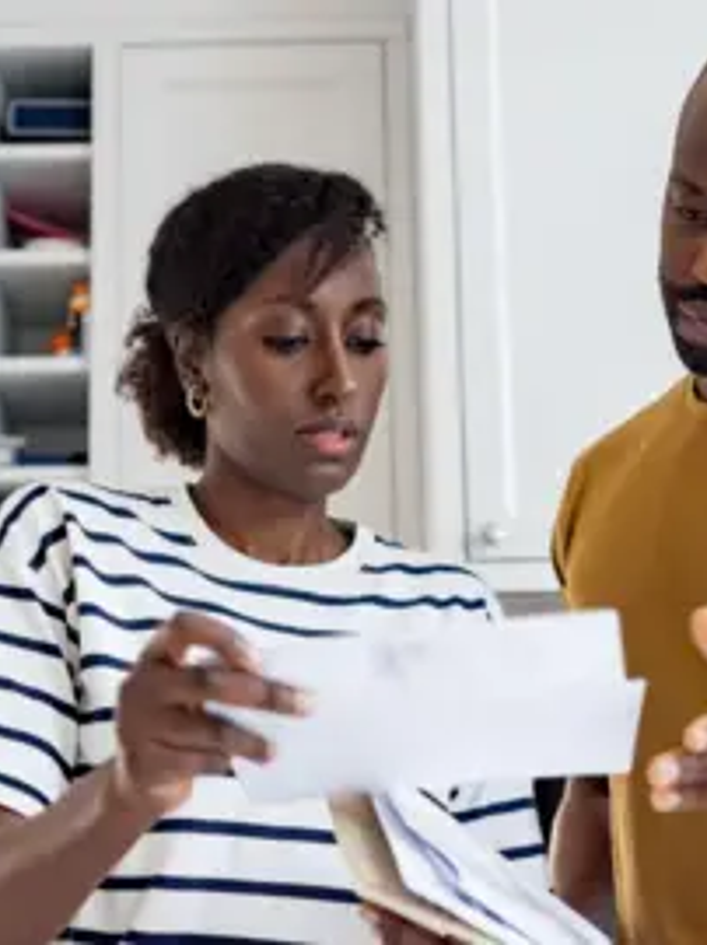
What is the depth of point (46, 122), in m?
2.436
